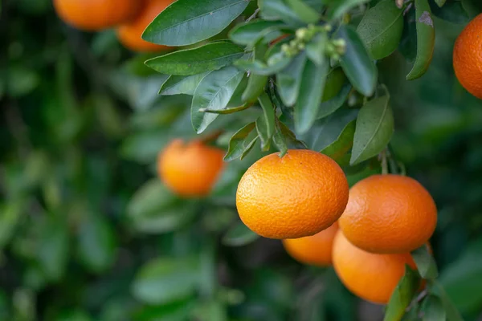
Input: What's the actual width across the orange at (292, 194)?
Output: I'd put it at 2.8 in.
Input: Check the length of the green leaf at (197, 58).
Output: Looks like 2.5 in.
